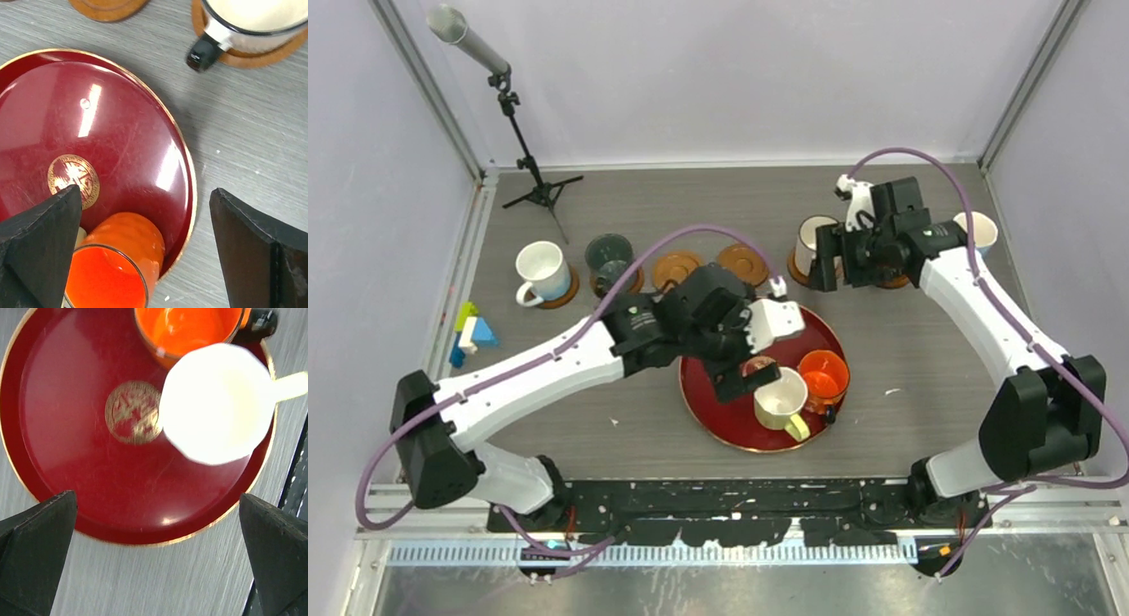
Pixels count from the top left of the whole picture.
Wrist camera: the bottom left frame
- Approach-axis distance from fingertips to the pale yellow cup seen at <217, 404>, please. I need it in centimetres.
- 7.9 cm
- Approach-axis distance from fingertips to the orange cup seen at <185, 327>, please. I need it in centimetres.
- 21.4 cm
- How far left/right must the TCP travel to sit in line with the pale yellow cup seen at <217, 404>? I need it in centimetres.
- right by 4.3 cm
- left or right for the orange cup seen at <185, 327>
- right
